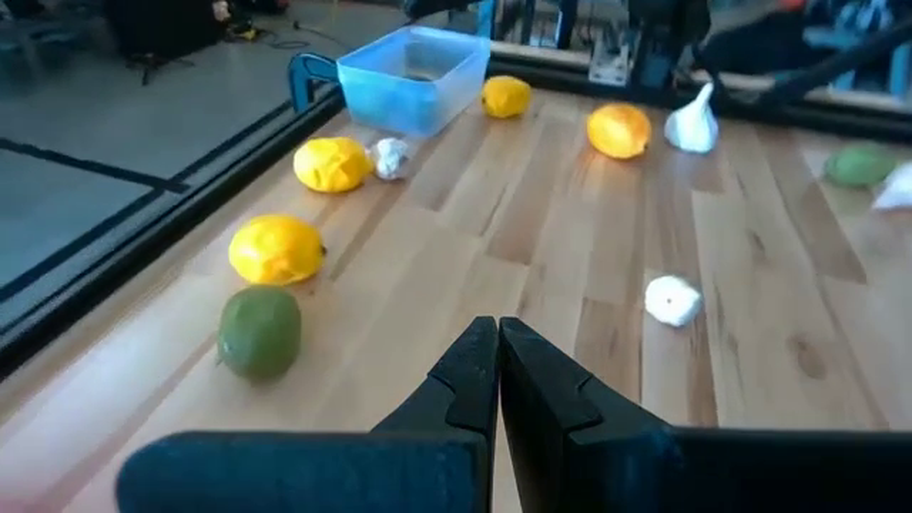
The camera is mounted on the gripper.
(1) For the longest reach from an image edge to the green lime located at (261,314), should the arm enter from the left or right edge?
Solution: right
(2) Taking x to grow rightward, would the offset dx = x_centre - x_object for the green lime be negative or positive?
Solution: positive
